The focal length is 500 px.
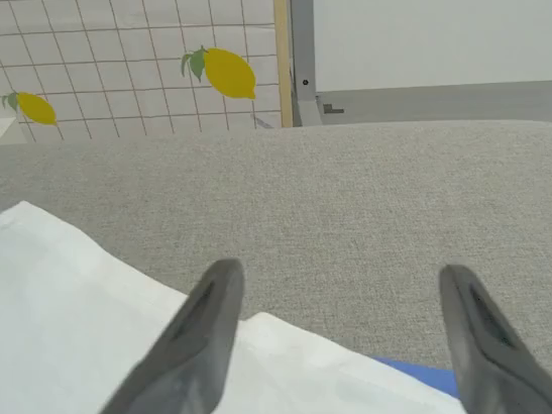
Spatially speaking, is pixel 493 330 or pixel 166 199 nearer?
pixel 493 330

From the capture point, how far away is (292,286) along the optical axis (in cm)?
24.2

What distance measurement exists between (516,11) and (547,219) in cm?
82.7

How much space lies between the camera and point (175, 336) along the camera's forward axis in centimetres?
8.1

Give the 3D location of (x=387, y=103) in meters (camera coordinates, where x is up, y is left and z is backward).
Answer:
(0.228, -0.246, -1.089)

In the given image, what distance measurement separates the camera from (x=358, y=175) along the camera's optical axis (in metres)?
0.323

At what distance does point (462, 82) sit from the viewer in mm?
1040

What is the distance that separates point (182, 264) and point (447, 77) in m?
0.927

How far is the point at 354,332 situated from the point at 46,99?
806 mm

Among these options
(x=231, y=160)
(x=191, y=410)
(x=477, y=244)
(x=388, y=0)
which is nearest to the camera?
(x=191, y=410)

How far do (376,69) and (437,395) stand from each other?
0.918 m

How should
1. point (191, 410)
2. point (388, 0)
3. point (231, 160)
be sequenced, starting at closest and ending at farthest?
1. point (191, 410)
2. point (231, 160)
3. point (388, 0)

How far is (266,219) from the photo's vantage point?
0.287 metres

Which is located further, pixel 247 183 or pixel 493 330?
pixel 247 183

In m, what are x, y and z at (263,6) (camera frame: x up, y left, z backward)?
(0.306, 0.017, -0.775)

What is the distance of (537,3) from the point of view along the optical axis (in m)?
0.939

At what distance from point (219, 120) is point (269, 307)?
0.689 meters

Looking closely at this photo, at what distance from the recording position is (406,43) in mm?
990

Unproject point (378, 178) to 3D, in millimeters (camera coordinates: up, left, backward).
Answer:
(18, -67, -319)

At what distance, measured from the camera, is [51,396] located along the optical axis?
0.199 m

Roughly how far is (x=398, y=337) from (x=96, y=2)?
0.736 m

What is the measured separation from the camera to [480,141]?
36.8 cm

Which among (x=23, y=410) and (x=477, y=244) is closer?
(x=23, y=410)
